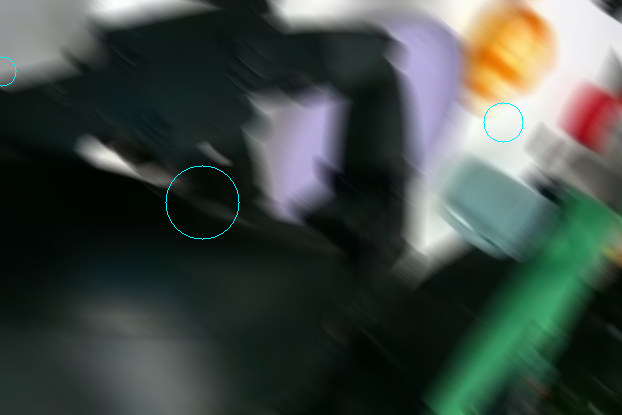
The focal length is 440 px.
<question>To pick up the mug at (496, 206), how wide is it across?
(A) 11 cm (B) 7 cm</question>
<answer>A</answer>
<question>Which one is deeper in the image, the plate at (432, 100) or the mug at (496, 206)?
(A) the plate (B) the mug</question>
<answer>B</answer>
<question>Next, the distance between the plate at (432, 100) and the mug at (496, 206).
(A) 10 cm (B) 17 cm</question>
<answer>B</answer>
